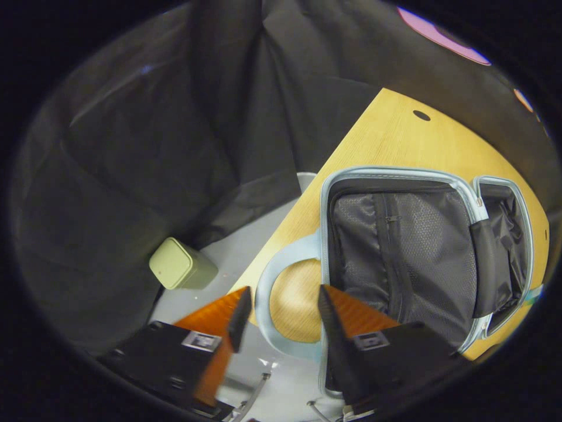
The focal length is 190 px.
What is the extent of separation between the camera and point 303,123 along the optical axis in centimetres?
75.7

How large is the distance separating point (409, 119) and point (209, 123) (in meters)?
0.551

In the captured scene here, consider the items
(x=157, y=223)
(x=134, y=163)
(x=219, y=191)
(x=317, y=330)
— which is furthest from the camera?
(x=219, y=191)

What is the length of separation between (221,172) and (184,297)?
73.3 centimetres

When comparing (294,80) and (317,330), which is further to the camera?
(294,80)

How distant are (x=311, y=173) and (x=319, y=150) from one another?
201 millimetres

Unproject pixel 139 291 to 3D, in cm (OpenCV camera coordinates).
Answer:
(-63.3, 40.0, 57.8)

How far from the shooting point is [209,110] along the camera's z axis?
0.438 meters

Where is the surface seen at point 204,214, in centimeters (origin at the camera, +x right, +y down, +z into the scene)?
(-30.8, 1.7, 71.0)

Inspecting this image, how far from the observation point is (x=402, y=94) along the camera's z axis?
15.93 inches

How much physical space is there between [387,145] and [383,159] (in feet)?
0.162

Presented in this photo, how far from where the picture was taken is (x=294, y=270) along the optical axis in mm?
206

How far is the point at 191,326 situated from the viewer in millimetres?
70

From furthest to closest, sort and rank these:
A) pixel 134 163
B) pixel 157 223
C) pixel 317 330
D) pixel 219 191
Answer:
1. pixel 219 191
2. pixel 157 223
3. pixel 134 163
4. pixel 317 330

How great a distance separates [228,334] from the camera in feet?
0.231

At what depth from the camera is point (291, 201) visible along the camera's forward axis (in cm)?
97.3

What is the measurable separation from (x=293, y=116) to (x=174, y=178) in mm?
575

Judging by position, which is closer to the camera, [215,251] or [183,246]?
[183,246]

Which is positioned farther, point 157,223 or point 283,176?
point 283,176

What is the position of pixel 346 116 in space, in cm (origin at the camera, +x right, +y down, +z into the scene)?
(26.8, -43.9, 64.6)

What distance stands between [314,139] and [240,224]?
1.910 ft

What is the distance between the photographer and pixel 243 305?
109 mm

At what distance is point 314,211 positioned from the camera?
0.763 feet
